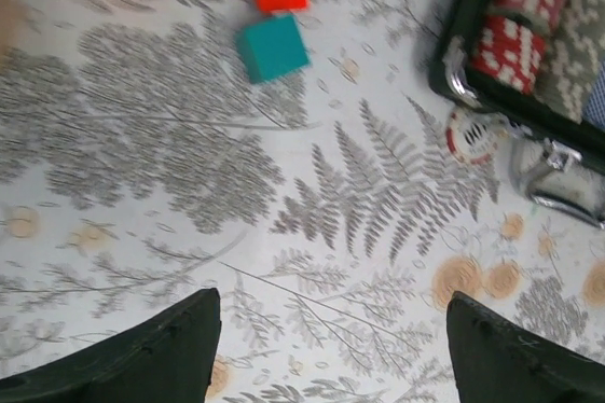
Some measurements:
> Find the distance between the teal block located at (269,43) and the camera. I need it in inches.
Maybe 8.3 inches.
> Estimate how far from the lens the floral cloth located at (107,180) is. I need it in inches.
It's about 8.7 inches away.
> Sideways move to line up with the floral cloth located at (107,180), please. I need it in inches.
From here, 4.3 inches left.
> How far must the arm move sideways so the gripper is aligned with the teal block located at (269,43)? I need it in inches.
It comes to 1.1 inches left.
